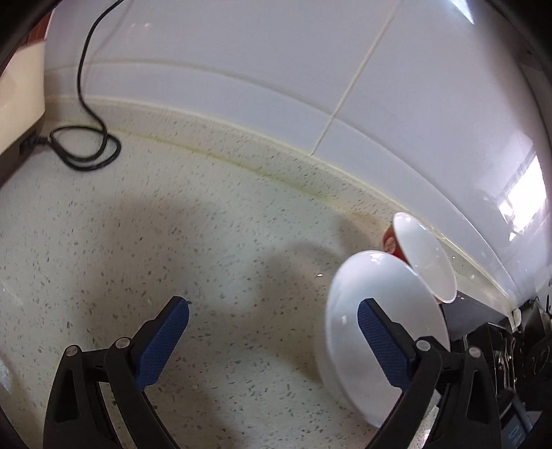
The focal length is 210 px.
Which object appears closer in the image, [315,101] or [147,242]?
[147,242]

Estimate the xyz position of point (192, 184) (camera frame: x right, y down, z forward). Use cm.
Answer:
(-7.7, -5.1, 19.1)

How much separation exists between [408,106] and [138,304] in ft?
1.00

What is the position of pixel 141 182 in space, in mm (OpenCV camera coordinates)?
(-123, -52, 168)

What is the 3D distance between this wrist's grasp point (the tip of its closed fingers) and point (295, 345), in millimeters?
42

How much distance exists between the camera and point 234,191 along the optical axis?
0.679 feet

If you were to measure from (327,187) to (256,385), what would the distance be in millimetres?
220

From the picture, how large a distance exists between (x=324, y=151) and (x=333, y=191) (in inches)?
2.04

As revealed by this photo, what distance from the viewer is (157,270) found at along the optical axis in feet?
0.42

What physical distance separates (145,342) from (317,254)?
6.41 inches

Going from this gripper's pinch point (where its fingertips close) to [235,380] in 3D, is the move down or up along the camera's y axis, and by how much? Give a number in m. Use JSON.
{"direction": "down", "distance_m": 0.049}

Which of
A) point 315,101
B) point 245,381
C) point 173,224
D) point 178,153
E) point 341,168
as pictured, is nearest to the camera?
point 245,381

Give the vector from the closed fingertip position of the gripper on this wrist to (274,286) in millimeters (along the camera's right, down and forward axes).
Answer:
(2, 2, 26)

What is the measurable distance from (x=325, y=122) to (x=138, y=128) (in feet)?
0.75

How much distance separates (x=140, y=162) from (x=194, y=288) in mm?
153

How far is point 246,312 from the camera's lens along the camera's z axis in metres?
0.14

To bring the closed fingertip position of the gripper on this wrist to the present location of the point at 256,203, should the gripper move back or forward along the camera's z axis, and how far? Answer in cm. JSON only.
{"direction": "forward", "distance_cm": 7.7}

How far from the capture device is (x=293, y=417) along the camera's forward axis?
0.10m

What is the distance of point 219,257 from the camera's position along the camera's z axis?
15.5 cm

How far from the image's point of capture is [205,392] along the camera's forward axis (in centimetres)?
9.2

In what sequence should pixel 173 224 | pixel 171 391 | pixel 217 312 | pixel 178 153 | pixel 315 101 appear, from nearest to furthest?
1. pixel 171 391
2. pixel 217 312
3. pixel 173 224
4. pixel 315 101
5. pixel 178 153

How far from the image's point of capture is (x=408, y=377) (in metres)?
0.05

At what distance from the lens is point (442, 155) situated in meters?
0.19

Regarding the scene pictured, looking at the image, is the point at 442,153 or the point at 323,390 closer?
the point at 323,390

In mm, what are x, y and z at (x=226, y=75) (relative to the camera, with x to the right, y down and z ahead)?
(-48, -171, 173)

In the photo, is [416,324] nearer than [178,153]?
Yes

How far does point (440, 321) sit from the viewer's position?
0.11 meters
